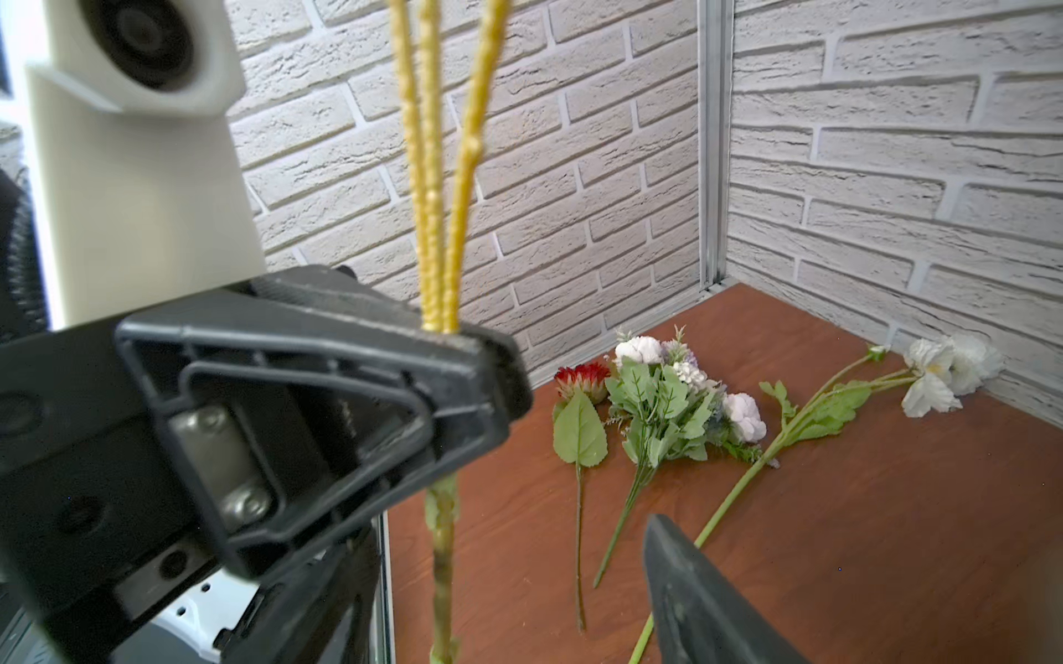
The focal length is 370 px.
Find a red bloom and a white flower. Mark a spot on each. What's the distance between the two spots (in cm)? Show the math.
Red bloom: at (584, 377), depth ≈ 53.8 cm
White flower: at (739, 406), depth ≈ 44.7 cm
Gap in the image plane ≈ 17.0 cm
Depth gap = 53.8 − 44.7 = 9.1 cm
Straight-line distance = √(gap in the image plane² + depth gap²) = √(17.0² + 9.1²) = 19.3 cm
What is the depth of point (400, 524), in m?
0.515
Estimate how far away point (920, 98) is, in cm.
39.9
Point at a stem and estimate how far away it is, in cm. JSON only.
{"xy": [581, 621], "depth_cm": 36.8}
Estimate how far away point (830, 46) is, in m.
0.451
